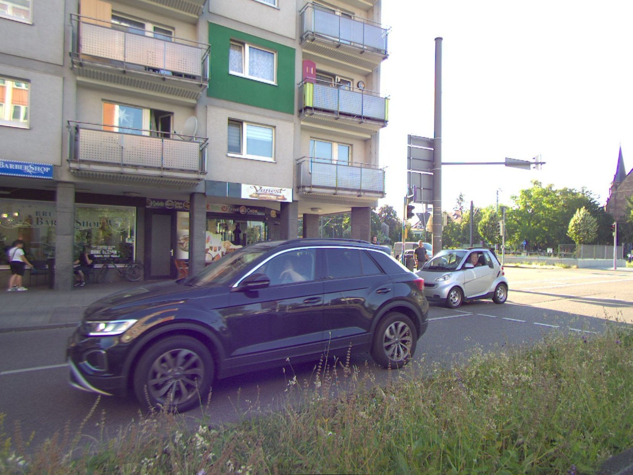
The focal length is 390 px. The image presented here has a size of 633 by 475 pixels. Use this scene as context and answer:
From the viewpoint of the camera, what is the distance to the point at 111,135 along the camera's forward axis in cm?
1139

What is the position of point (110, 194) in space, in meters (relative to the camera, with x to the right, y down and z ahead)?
(-7.55, -1.52, 14.59)

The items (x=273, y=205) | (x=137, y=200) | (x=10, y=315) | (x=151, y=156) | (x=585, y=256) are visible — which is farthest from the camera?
(x=585, y=256)

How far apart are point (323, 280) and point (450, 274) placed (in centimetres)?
692

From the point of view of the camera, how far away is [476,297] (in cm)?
1143

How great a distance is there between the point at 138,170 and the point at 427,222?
532 inches

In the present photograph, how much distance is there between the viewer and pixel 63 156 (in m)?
11.0

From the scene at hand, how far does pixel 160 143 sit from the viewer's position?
12019mm

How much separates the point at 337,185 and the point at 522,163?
13.3m

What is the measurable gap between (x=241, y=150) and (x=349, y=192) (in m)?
4.44

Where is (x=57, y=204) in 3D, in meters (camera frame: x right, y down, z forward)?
(-7.50, -0.93, 11.58)

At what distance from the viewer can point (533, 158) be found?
22.9 m

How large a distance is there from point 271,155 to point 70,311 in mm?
8550

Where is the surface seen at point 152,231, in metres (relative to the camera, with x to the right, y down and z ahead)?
(-6.36, -0.21, 15.33)

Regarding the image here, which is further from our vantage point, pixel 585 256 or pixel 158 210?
pixel 585 256

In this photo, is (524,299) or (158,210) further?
(158,210)

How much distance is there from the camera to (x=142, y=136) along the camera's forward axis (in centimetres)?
1197

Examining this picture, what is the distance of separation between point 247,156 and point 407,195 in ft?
21.4

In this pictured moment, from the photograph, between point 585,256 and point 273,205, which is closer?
point 273,205

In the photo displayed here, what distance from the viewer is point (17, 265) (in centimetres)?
1162

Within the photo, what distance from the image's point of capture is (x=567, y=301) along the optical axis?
34.5 feet

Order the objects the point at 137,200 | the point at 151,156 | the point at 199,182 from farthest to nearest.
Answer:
the point at 137,200
the point at 199,182
the point at 151,156

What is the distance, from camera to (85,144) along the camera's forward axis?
36.7 feet
